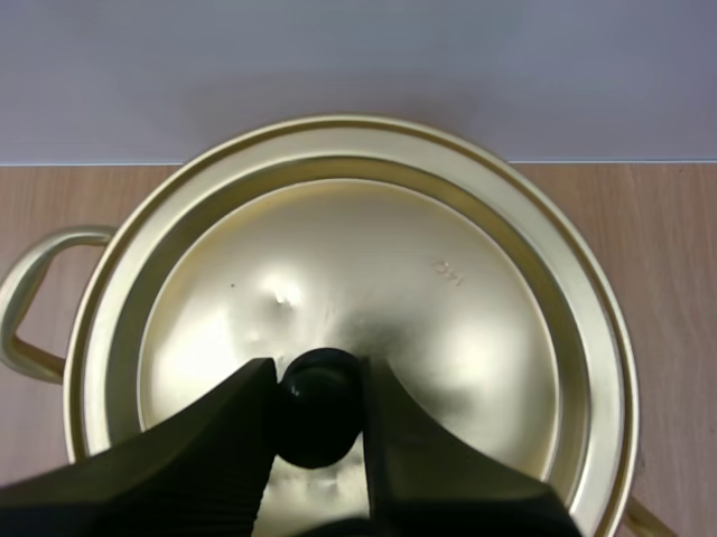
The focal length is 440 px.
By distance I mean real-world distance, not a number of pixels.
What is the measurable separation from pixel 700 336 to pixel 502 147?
0.110 metres

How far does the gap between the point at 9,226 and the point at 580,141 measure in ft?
0.870

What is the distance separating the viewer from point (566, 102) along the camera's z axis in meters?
0.168

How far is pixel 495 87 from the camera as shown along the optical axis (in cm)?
16.0

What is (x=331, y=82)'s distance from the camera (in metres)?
0.161

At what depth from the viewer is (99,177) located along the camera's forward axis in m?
0.205

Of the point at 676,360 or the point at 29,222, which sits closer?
the point at 676,360

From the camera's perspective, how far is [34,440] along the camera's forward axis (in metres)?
0.197

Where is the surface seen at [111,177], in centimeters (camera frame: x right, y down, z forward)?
(-12.0, -4.3, 20.4)

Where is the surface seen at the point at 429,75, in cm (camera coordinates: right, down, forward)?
(2.2, -6.8, 15.4)

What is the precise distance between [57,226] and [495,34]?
206mm

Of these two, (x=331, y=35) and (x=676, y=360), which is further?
(x=676, y=360)

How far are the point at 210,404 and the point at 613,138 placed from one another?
184 millimetres

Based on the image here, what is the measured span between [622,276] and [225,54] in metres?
0.174

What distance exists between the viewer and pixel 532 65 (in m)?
0.146

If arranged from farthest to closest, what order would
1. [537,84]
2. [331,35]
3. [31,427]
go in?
[31,427] → [537,84] → [331,35]

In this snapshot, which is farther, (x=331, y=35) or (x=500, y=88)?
(x=500, y=88)

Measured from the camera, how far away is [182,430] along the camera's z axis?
3.05 inches

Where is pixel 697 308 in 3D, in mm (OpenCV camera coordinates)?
(132, 16, 172)

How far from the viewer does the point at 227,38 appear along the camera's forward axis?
5.58 inches

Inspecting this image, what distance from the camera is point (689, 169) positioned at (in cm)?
17.7

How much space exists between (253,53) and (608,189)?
149mm

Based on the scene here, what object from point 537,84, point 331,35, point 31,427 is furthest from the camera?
point 31,427
